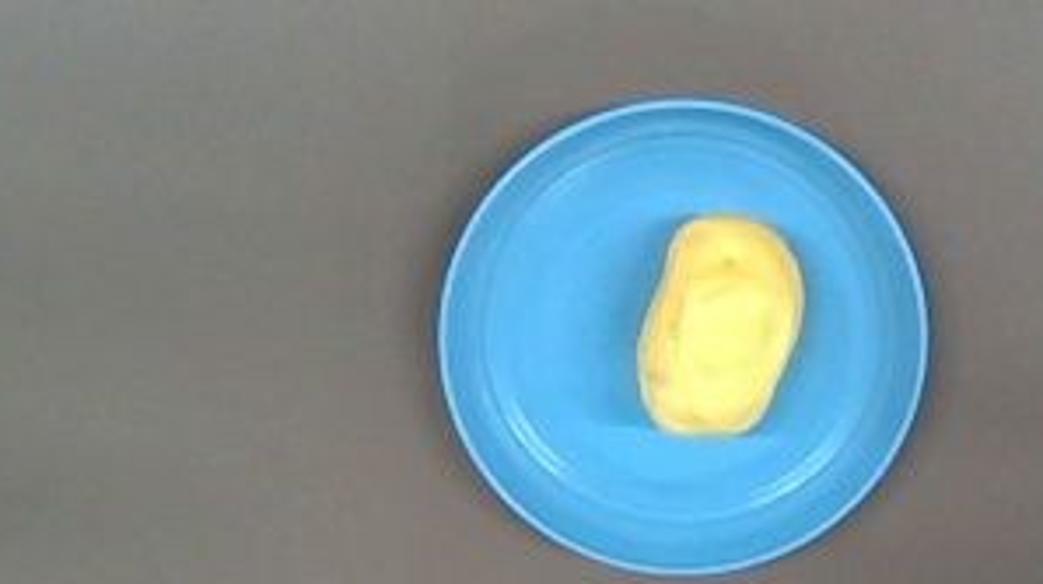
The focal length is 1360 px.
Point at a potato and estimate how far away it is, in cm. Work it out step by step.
Position in the image: (719, 330)
Endpoints: (686, 432), (756, 223)
Span in the image = √((756 - 686)² + (432 - 223)²) = 220 px
True span ≈ 8.6 cm
Distance = focal length · true span / span in the image = 1360 · 8.6 / 220 = 53.2 cm
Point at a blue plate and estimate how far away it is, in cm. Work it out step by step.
Position in the image: (558, 267)
Endpoints: (442, 339), (925, 339)
Span in the image = 925 - 442 = 483 px
True span ≈ 19.7 cm
Distance = focal length · true span / span in the image = 1360 · 19.7 / 483 = 55.5 cm
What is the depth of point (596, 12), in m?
0.54
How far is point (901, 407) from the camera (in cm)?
56.0
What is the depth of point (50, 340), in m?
0.57
